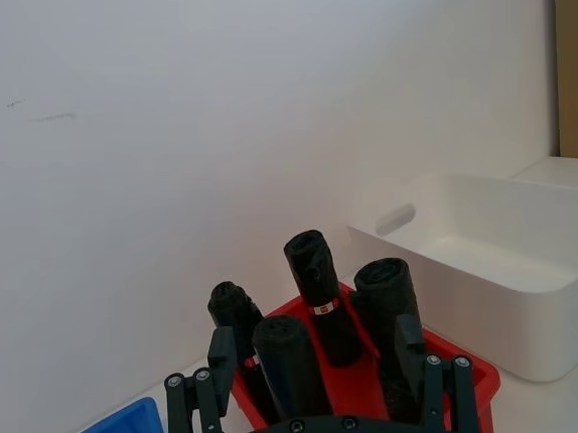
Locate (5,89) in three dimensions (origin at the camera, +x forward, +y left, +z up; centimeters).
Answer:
(39.2, 28.0, 12.6)

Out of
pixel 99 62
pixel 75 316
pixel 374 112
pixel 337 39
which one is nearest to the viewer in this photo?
pixel 99 62

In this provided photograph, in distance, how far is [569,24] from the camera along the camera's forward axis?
694mm

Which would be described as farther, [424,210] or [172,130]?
[424,210]

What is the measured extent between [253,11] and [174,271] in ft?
1.11

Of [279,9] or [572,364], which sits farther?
[279,9]

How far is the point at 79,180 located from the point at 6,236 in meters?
0.09

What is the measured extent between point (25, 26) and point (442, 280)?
1.590 ft

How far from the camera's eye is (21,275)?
16.95 inches

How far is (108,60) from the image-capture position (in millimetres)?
427

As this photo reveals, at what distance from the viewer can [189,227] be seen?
0.51 meters

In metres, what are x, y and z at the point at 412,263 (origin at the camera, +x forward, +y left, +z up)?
(0.430, -0.134, -0.051)

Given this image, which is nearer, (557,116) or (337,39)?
(337,39)

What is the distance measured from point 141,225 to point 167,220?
31 millimetres

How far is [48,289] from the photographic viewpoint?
44.5 centimetres

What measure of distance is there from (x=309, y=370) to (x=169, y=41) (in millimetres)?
381

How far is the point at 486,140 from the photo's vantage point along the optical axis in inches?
28.38

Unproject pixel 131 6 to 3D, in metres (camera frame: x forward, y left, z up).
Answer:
(0.425, 0.171, 0.228)

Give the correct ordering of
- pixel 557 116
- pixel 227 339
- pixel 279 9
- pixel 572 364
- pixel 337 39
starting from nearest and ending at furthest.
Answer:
pixel 227 339 → pixel 572 364 → pixel 279 9 → pixel 337 39 → pixel 557 116

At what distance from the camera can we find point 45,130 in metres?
0.41

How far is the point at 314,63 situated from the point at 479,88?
1.113ft

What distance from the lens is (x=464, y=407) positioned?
14.3 centimetres

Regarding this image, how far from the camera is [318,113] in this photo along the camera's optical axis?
554mm
